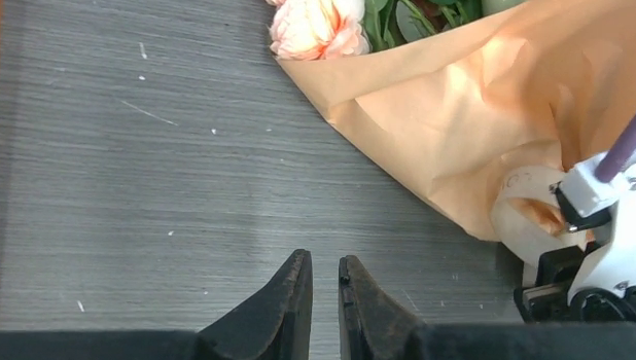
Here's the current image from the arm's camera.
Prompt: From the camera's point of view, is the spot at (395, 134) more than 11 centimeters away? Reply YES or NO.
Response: YES

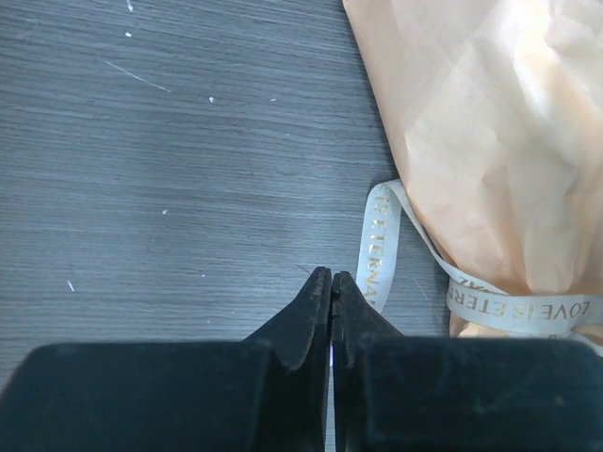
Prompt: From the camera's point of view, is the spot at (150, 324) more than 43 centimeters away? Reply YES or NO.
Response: NO

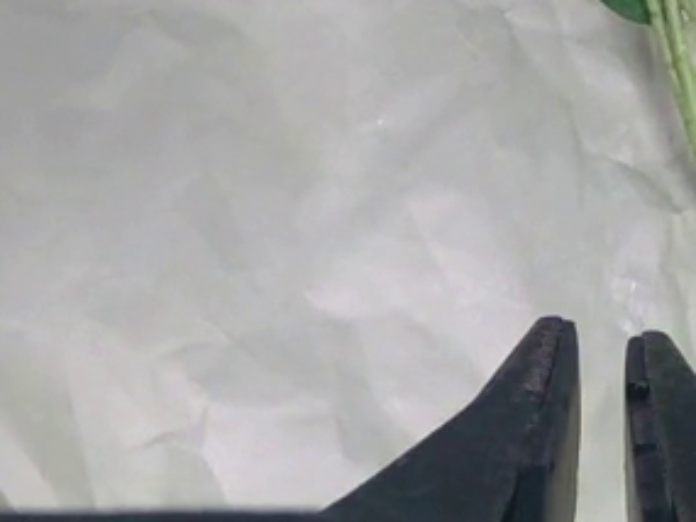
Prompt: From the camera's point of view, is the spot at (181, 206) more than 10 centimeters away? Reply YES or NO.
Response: YES

